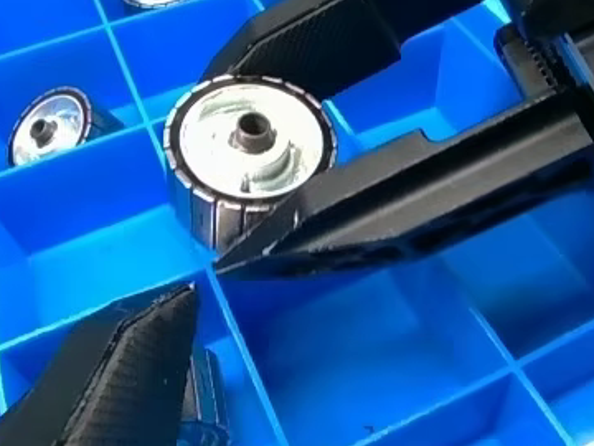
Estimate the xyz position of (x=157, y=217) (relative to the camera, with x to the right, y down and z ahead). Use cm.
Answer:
(-4.4, -0.2, 21.3)

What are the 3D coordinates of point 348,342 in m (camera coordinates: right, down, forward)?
(0.015, 0.033, 0.180)

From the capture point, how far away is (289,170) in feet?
0.46

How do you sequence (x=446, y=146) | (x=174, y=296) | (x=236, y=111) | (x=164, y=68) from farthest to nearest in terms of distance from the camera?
(x=164, y=68)
(x=236, y=111)
(x=446, y=146)
(x=174, y=296)

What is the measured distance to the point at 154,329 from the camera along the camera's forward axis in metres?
0.09

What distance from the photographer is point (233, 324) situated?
151 mm

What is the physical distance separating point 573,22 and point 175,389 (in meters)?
0.09

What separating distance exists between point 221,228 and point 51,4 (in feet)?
0.55

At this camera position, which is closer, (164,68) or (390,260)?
(390,260)

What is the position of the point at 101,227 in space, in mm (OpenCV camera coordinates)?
(-62, 1, 211)

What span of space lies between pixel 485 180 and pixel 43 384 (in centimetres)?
8.3

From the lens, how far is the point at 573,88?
119 millimetres

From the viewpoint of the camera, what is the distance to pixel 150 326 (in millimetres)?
88

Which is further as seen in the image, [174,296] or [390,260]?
[390,260]

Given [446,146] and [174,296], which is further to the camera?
[446,146]

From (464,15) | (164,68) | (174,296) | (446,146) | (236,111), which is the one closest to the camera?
(174,296)

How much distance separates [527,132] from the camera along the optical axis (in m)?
0.12

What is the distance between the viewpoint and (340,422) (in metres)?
0.17

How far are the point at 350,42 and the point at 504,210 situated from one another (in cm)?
6.2

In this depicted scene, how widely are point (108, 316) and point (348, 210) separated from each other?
2.14 inches

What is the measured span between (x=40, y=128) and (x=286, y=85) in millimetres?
93

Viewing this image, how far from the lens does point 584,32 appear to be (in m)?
0.11

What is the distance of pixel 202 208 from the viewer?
14.0cm
